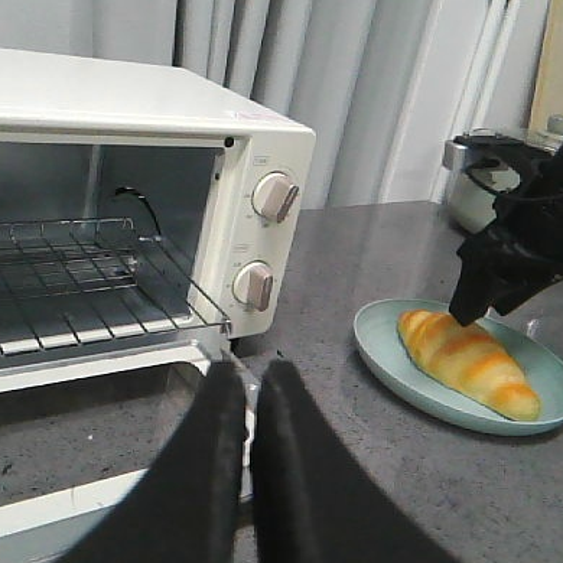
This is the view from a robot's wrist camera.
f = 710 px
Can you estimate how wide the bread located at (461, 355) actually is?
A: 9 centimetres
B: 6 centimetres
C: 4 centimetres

B

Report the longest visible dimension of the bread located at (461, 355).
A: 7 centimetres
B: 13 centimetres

B

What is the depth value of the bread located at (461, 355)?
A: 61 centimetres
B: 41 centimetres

A

